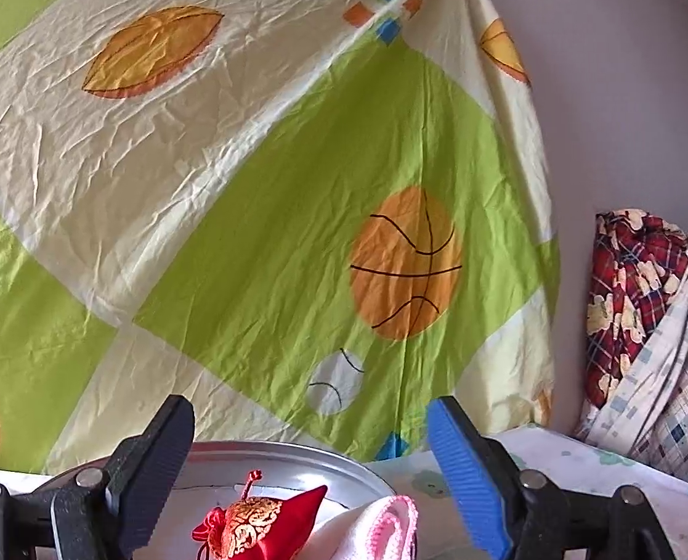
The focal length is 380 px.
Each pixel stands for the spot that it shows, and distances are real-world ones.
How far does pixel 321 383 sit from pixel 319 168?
8.88 inches

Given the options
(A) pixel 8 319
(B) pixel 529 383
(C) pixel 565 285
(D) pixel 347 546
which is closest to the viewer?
(D) pixel 347 546

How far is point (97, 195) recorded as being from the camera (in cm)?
29.8

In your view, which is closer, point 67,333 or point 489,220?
point 67,333

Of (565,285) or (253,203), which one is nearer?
(253,203)

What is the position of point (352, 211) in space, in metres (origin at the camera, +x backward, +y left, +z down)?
(-0.398, -0.009, -0.072)

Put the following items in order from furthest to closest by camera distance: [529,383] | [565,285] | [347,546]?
[565,285] → [529,383] → [347,546]

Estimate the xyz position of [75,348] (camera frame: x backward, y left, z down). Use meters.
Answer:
(-0.297, 0.261, 0.065)

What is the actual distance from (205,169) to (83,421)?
0.29m

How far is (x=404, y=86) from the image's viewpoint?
41.6 centimetres

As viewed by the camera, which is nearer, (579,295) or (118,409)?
(118,409)

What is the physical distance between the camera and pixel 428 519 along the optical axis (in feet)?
0.90

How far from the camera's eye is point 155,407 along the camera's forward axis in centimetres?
34.1

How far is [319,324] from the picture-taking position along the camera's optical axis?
387 mm

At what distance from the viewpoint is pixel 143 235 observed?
1.037 ft

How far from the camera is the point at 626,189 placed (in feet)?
1.92

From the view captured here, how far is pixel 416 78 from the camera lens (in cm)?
42.1

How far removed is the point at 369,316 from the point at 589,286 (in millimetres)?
404

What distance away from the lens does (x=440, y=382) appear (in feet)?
1.38

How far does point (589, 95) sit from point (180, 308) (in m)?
0.77

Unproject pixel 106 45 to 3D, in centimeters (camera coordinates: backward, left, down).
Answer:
(-29.3, 24.9, -26.2)

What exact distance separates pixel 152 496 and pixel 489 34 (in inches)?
24.99

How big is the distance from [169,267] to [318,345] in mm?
168
